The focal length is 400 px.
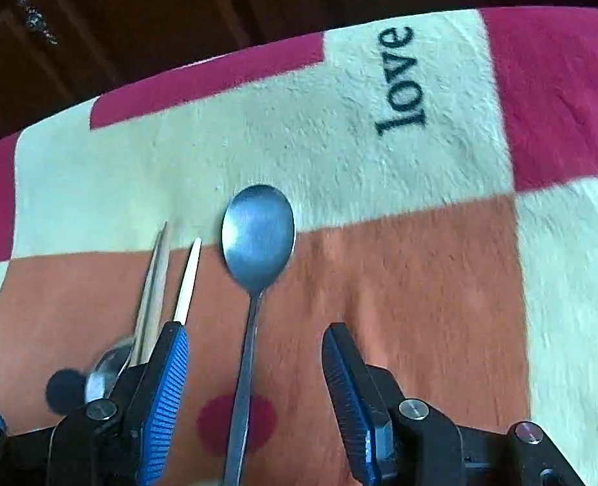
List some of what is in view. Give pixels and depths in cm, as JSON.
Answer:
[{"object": "spoon", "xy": [258, 240], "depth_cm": 19.3}]

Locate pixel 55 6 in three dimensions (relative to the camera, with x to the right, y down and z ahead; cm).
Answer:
(-41.5, -42.1, 51.1)

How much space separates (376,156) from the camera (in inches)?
7.23

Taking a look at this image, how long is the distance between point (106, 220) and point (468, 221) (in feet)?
0.684

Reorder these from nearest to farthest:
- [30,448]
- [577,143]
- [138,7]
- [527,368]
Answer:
[30,448]
[527,368]
[577,143]
[138,7]

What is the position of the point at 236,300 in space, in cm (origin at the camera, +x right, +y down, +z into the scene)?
(-2.9, 2.7, 18.4)

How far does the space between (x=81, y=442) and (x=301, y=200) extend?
15.2 centimetres

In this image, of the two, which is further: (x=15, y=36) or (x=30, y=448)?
(x=15, y=36)

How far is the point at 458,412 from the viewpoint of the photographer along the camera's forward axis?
129mm

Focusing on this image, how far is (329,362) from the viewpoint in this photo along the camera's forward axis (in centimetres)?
11.4

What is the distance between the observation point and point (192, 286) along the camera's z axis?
0.194 meters

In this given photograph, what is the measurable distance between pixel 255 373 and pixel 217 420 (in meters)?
0.026

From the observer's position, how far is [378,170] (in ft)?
0.602

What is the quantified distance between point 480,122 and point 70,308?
9.76 inches

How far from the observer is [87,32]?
567 mm

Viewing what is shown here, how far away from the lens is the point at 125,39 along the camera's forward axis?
58.7 centimetres

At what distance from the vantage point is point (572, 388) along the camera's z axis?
0.388 feet

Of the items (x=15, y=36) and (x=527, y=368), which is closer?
(x=527, y=368)
